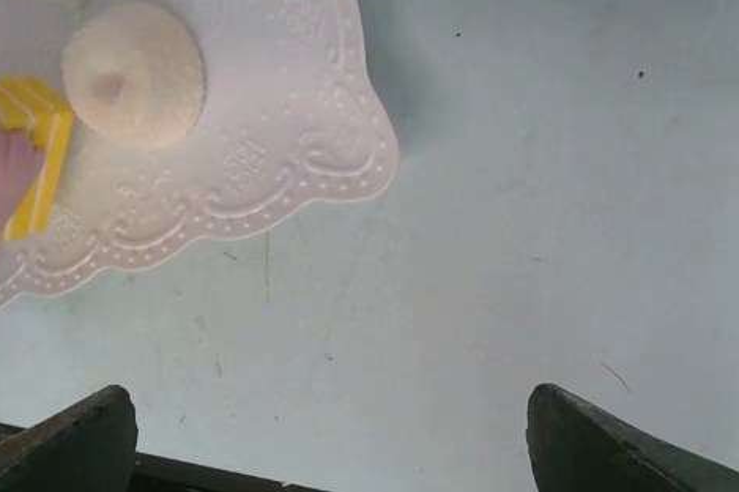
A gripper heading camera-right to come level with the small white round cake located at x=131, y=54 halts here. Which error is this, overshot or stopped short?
Overshot
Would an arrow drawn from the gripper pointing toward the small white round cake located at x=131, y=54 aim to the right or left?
Left
